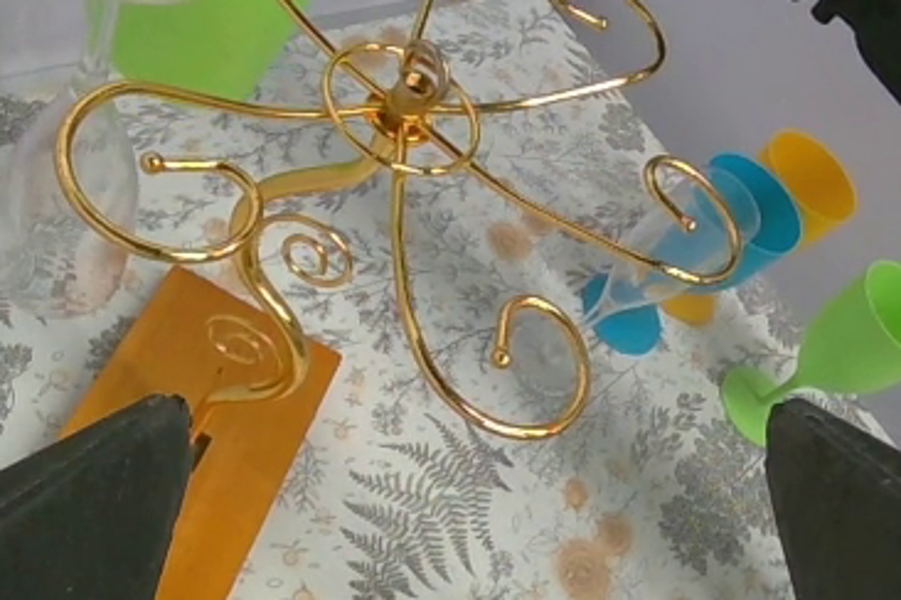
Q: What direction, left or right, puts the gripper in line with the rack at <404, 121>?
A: Left for the rack at <404, 121>.
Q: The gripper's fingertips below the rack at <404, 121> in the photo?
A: Yes.
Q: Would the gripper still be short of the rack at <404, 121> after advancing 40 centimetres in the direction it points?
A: no
